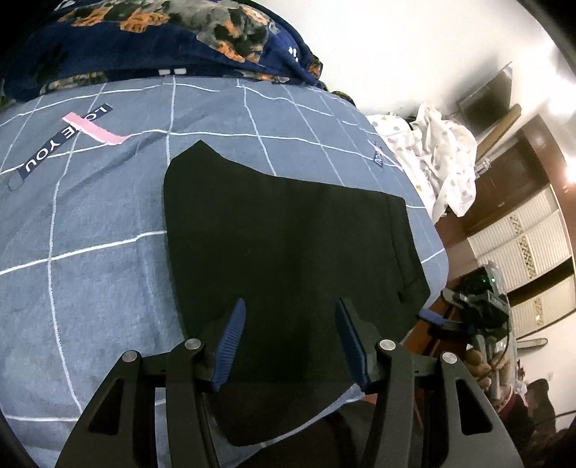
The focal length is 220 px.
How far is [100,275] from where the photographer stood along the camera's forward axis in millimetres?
122

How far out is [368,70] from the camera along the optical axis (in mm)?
590

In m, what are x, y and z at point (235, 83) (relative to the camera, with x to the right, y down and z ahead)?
(-0.094, -0.285, 0.311)

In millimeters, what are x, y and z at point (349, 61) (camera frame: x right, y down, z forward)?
(202, -615, 536)

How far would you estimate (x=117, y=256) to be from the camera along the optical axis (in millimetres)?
135

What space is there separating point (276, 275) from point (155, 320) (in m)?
0.103

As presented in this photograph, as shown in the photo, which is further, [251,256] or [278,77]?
[278,77]

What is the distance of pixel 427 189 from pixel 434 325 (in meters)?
0.724

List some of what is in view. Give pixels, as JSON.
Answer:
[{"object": "grey-blue sheet", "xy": [90, 252]}, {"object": "dark strip", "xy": [50, 147]}, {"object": "navy blanket", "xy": [162, 39]}, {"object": "crossing pink strip", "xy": [94, 128]}]

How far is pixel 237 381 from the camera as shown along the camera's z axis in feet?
0.439

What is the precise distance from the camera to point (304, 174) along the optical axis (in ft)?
0.962

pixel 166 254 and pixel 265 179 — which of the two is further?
pixel 265 179

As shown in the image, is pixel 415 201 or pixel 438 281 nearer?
pixel 438 281

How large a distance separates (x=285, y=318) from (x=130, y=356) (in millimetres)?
123

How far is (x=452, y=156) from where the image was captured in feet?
2.497

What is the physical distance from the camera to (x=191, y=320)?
14.4 centimetres

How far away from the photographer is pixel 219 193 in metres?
0.195

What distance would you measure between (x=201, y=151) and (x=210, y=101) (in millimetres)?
122
